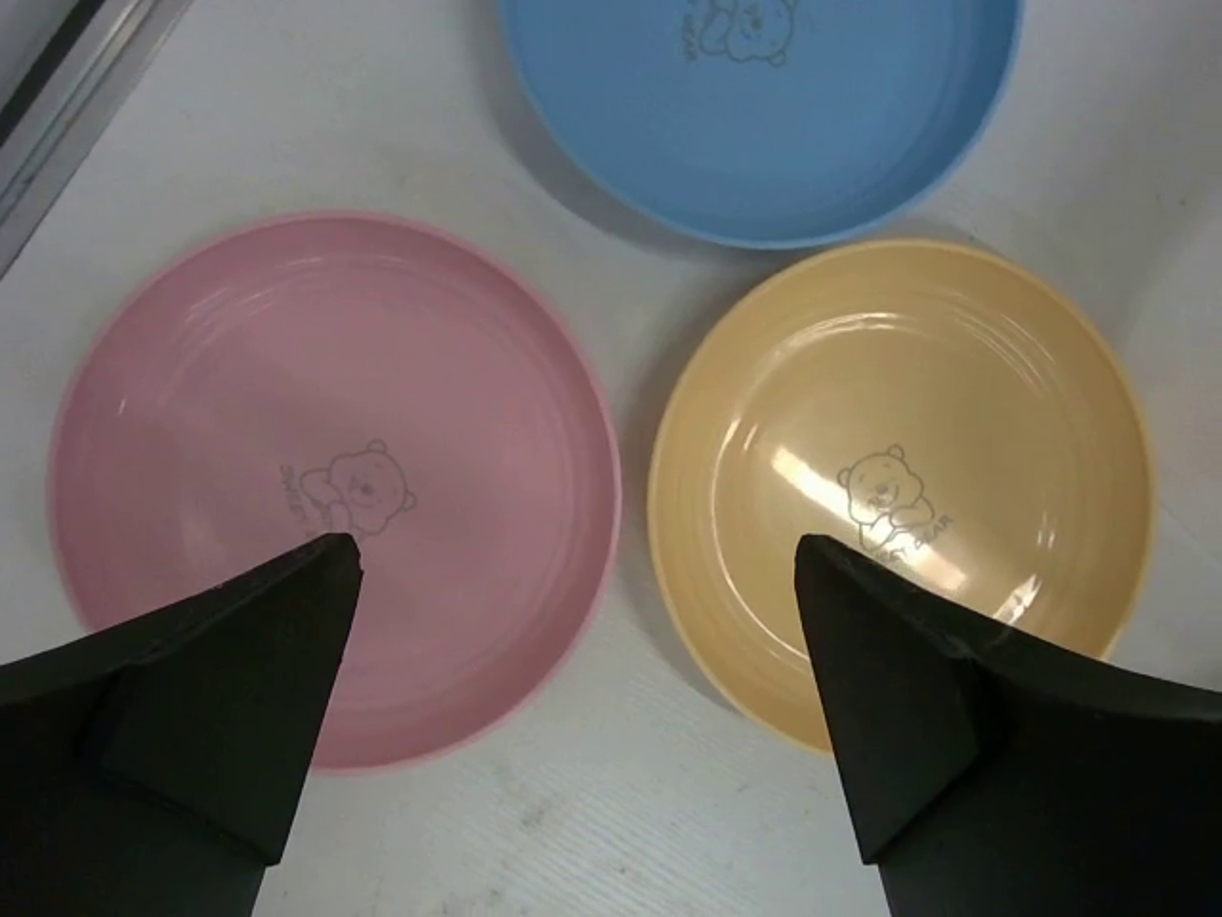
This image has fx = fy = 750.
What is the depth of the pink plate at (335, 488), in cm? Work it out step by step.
Real span: about 19.6 cm
Opposite edges: (107, 330), (583, 623)
Span in the image = sqrt((583 - 107)^2 + (623 - 330)^2) = 559 px
Depth = focal length * real span / span in the image = 750 * 19.6 / 559 = 26.3 cm
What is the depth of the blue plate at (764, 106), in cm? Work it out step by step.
Real span: about 16.6 cm
Opposite edges: (547, 125), (984, 125)
Span in the image = 984 - 547 = 437 px
Depth = focal length * real span / span in the image = 750 * 16.6 / 437 = 28.5 cm
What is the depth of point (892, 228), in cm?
30.0
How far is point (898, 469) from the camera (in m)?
0.300
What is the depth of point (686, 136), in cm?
28.8
